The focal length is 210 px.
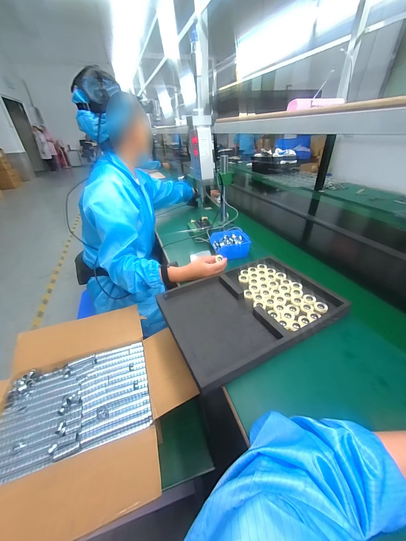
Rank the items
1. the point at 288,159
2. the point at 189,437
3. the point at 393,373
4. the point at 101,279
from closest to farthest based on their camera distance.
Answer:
1. the point at 393,373
2. the point at 189,437
3. the point at 101,279
4. the point at 288,159

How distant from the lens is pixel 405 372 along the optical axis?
1.298 feet

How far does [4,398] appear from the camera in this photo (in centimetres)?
52.7

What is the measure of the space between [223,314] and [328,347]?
24.0cm

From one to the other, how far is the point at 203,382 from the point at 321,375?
0.770 ft

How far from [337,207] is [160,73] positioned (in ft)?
6.90

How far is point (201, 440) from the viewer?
527mm

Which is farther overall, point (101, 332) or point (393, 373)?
point (101, 332)

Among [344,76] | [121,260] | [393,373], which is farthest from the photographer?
[344,76]

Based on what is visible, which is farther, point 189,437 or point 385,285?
point 385,285

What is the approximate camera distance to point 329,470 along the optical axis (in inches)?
8.83

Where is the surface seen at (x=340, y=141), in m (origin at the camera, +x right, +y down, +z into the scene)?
(1.337, -1.255, 2.054)

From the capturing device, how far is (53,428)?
46.9cm

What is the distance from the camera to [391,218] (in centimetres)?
91.4

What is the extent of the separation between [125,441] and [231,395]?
25.3 cm

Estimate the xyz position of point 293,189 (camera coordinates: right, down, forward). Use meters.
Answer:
(0.612, -0.551, 1.431)

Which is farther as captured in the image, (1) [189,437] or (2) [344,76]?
(2) [344,76]

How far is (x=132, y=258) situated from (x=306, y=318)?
512mm

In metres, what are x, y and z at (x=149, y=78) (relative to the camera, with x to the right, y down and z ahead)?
(-0.519, -1.874, 2.051)

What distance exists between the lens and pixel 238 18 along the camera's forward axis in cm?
153.1

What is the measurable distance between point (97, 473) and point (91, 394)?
6.15 inches

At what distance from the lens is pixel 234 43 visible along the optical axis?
1683 millimetres

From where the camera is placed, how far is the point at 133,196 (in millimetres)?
676
